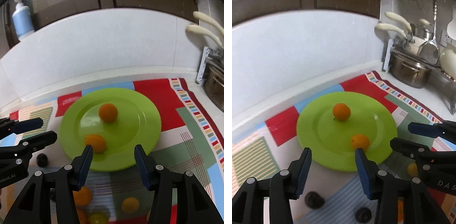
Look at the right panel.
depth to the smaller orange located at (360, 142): 19.2 cm
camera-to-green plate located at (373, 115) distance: 28.6 cm
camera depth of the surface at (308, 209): 13.4 cm
